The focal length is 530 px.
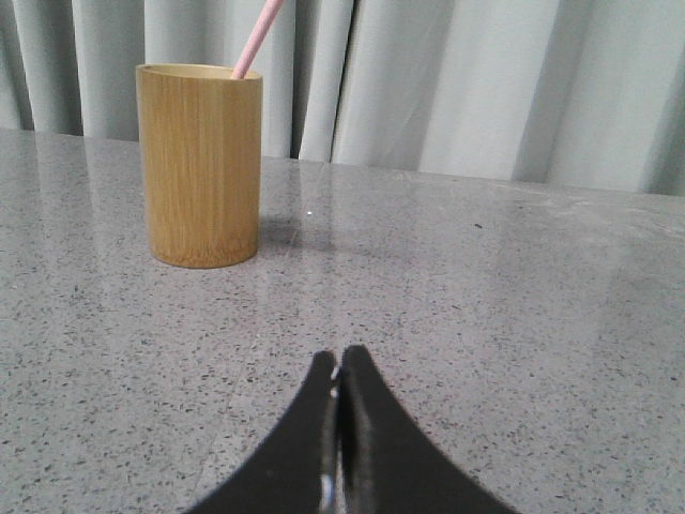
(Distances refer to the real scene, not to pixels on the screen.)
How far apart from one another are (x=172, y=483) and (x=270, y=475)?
153 mm

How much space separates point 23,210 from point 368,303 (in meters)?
0.303

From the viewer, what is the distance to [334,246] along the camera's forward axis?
0.427 meters

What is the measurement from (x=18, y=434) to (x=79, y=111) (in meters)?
0.607

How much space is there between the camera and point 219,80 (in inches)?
12.53

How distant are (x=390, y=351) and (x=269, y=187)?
30.7 centimetres

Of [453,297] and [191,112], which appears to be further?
[453,297]

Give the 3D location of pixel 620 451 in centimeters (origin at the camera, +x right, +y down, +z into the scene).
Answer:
(12.5, 9.2, 23.6)

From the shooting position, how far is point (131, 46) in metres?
0.681

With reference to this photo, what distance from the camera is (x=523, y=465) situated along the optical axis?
22.4 centimetres

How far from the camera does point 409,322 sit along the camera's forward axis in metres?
0.325

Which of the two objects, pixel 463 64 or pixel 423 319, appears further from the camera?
pixel 463 64

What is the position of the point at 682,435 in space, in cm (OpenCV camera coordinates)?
(16.2, 9.0, 25.0)

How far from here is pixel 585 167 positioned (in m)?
0.691

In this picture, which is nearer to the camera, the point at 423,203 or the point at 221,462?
the point at 221,462

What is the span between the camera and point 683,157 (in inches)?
26.78

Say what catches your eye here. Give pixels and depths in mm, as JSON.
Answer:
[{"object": "cylinder", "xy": [200, 166], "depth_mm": 334}, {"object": "chopstick", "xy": [258, 39], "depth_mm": 316}]

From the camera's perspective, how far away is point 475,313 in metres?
0.344
